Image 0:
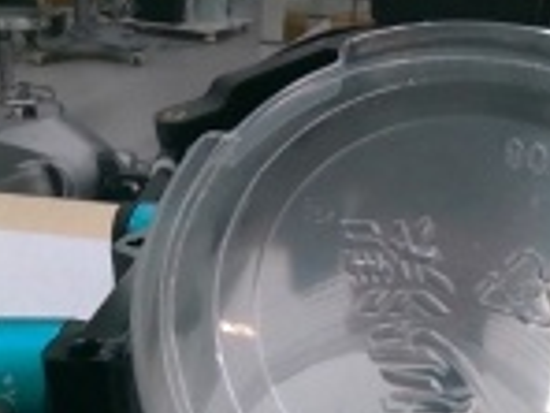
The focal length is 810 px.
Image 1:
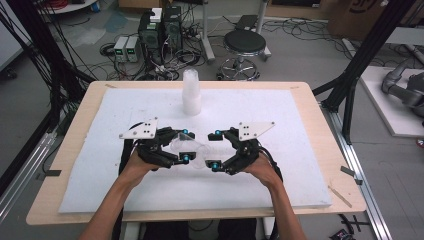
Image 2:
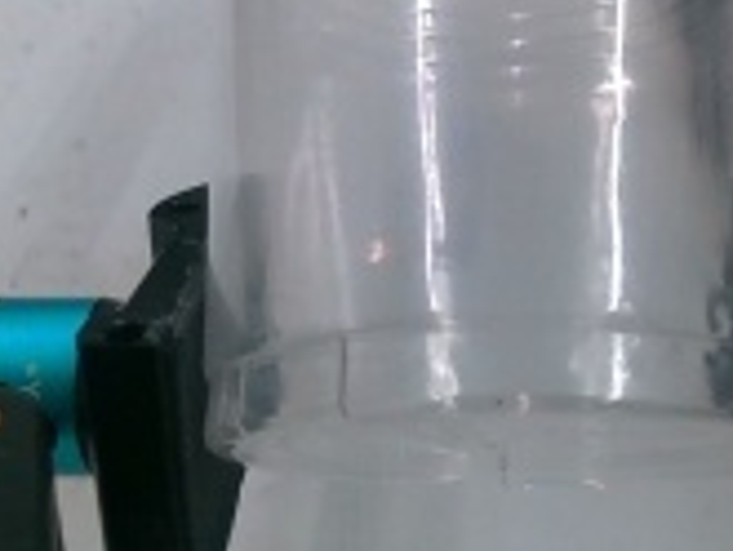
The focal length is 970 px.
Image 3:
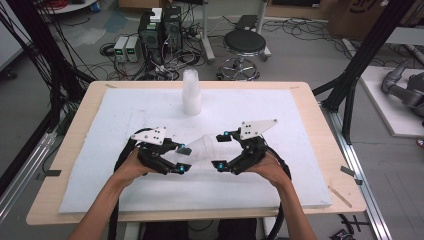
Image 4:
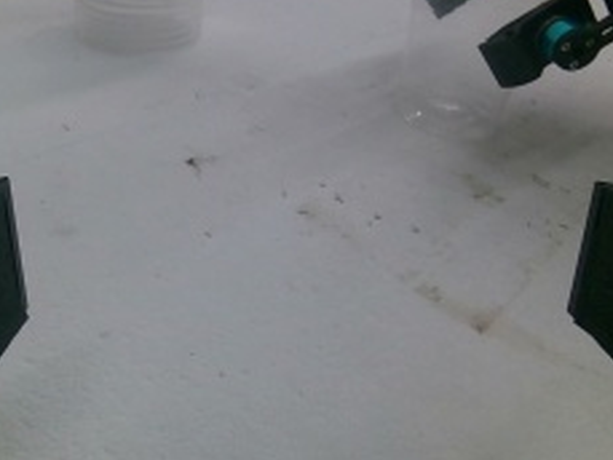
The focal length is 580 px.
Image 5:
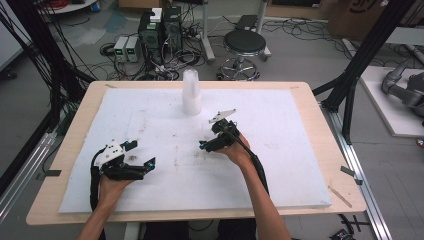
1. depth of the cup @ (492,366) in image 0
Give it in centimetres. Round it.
8 cm
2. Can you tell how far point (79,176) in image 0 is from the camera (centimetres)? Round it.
205 cm
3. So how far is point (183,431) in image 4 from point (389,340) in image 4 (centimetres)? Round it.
7 cm
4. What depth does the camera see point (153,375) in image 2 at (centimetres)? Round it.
8 cm
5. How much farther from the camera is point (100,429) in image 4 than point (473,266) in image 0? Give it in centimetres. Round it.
5 cm
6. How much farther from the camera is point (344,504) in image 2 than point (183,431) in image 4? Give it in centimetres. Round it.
7 cm
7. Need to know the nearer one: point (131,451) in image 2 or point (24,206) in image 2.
point (131,451) in image 2
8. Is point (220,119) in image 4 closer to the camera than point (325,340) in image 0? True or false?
false
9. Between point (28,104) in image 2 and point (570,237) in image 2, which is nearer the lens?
point (570,237) in image 2
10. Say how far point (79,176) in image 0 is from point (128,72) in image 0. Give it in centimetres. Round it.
207 cm
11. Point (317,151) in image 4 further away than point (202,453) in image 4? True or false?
true
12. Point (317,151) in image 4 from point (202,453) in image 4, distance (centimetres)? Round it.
14 cm
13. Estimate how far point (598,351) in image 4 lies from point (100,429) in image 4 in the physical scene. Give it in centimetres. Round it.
14 cm
